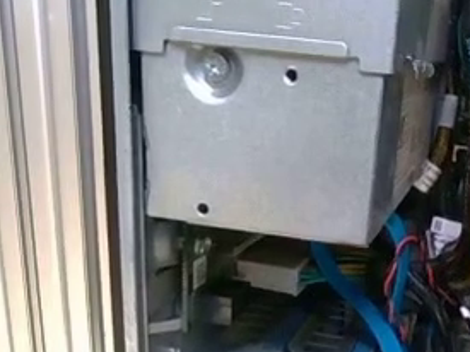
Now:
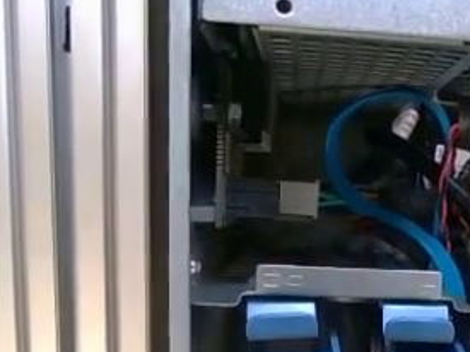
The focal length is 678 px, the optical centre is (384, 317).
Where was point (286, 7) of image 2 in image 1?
[204, 209]
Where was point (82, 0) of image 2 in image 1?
hidden
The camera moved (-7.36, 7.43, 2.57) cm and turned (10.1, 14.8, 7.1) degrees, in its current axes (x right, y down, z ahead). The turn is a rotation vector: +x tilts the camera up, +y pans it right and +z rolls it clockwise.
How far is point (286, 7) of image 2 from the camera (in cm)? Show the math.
Same point in image 1: (204, 209)
Lens distortion: small
Without the rotation = (204, 209) rotated by (-10.1, -14.8, -7.1) degrees = (-5, 361)
Parallax in y = 361 - 7 = 354 px
Pixels from centre = 361 - 317 = 44 px
Depth = (focal length * move down - pixels from centre * move ahead) / parallax = (678 * 7.43 - 44 * 2.57) / 354 = (5037.54 - 113.08) / 354 = 4924.46 / 354 = 13.9 cm
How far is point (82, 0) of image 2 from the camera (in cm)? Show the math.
Same point in image 1: hidden, so can't triangulate
Depth by eye ~ 28.7 cm
